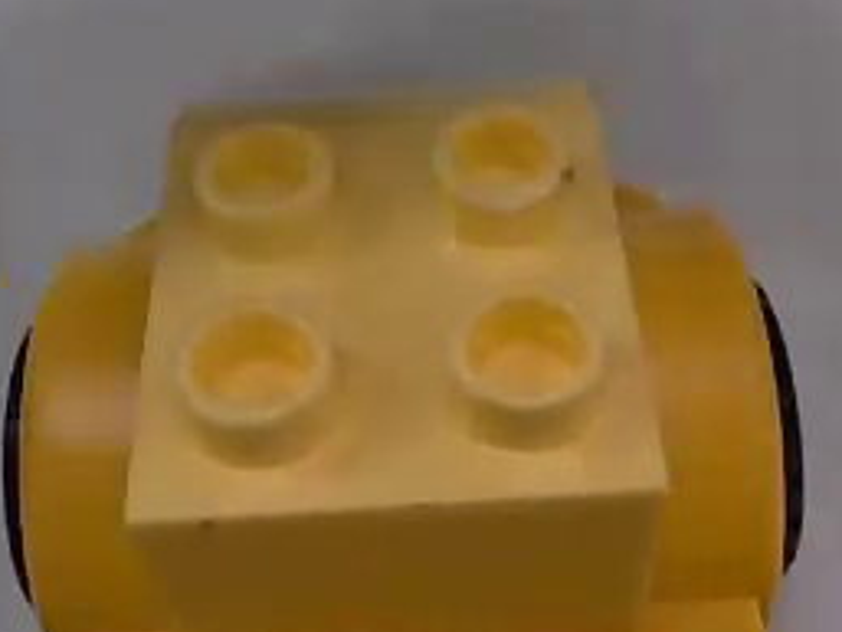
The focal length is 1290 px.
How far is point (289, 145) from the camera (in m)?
0.094
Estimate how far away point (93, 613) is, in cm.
9.2
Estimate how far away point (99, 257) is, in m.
0.104
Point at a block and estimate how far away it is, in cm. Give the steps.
Pixel: (398, 440)
Edges: (138, 385), (645, 357)
Size in pixels = √((645 − 138)² + (385 − 357)²) = 508 px
Actual size ≈ 3.2 cm
Depth = focal length × actual size ÷ size in pixels = 1290 × 3.2 ÷ 508 = 8.1 cm
